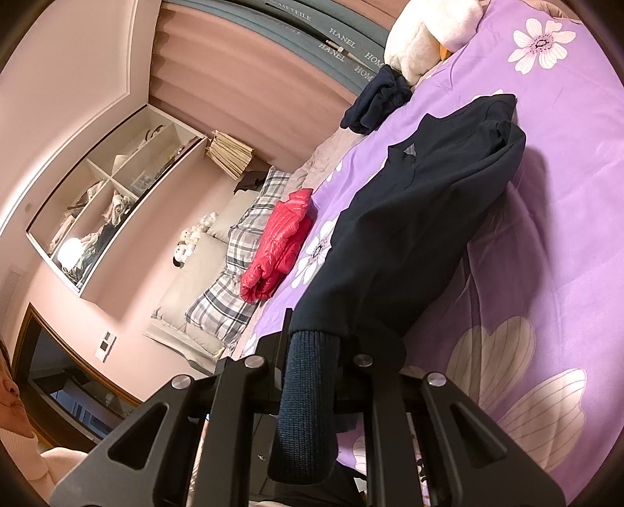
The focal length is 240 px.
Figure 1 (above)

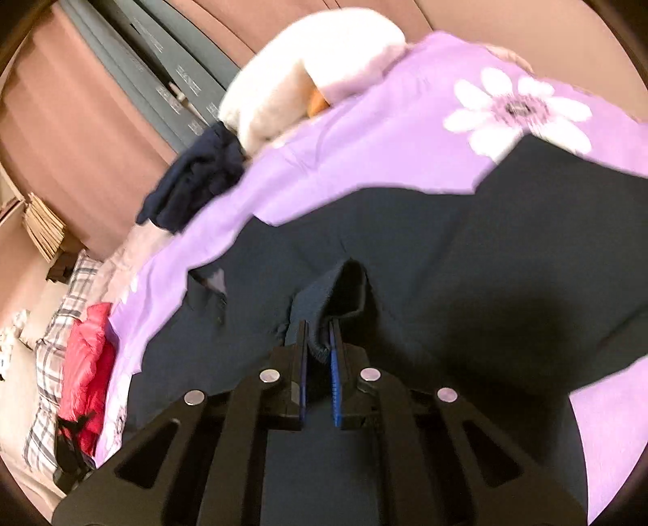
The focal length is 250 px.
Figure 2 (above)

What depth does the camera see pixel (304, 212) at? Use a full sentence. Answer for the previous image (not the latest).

Looking through the camera, pixel (304, 212) is about 105.4 centimetres away.

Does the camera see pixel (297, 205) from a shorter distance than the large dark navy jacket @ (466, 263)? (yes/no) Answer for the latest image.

No

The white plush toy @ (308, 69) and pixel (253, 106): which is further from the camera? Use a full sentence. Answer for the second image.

Looking at the white plush toy @ (308, 69) and pixel (253, 106), the one further back is pixel (253, 106).

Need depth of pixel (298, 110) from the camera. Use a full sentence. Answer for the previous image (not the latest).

Looking through the camera, pixel (298, 110) is about 148.4 centimetres away.

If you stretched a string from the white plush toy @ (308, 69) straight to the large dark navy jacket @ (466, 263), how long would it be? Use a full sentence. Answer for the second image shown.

From the white plush toy @ (308, 69) to the large dark navy jacket @ (466, 263) it is 44.5 centimetres.

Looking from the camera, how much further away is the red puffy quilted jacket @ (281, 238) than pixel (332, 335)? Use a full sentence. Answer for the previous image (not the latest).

Measured from the camera, the red puffy quilted jacket @ (281, 238) sits behind pixel (332, 335) by 91.7 centimetres.

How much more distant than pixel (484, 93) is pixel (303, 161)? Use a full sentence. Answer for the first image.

The distance from the camera to pixel (303, 161) exceeds that to pixel (484, 93) by 153.9 centimetres.

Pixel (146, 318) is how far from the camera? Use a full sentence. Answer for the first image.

From the lens, pixel (146, 318) is about 142.2 centimetres away.

